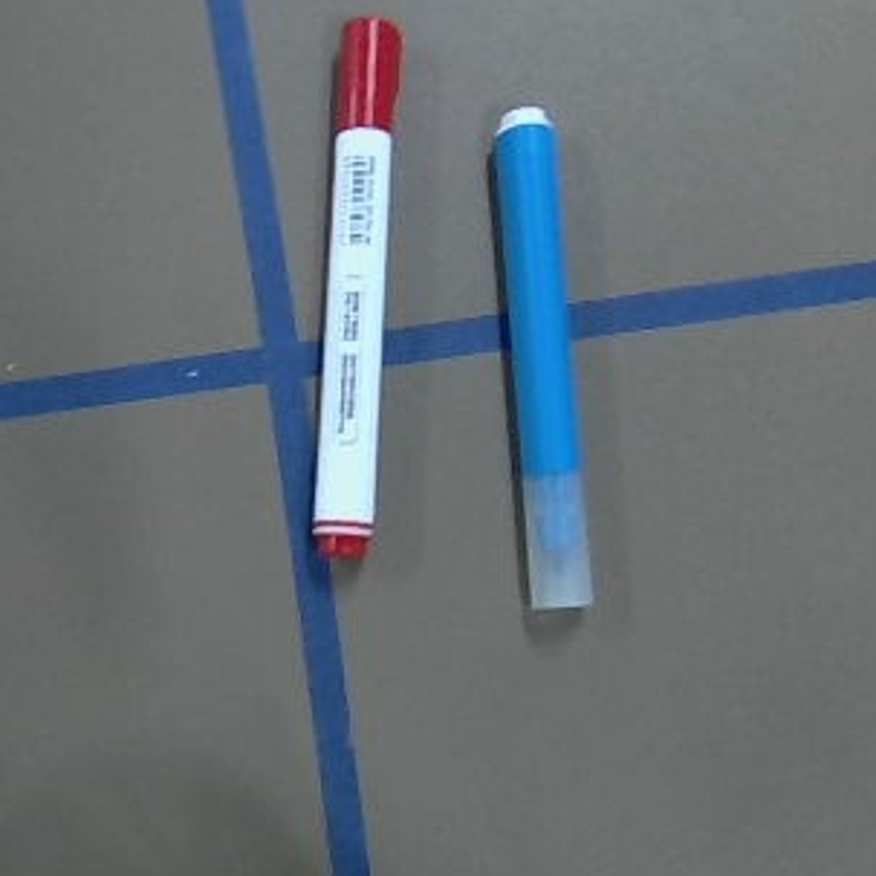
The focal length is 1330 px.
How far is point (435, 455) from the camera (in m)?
0.359
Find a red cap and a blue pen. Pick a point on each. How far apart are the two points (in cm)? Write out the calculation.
Red cap: at (374, 39), depth ≈ 35.4 cm
Blue pen: at (527, 140), depth ≈ 35.0 cm
Difference across the image ≈ 4.9 cm
Depth difference = 35.4 - 35.0 = 0.4 cm
Total distance = √(difference across the image² + depth difference²) = √(4.9² + 0.4²) = 4.9 cm
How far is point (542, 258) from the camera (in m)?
0.349
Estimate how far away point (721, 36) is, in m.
0.363
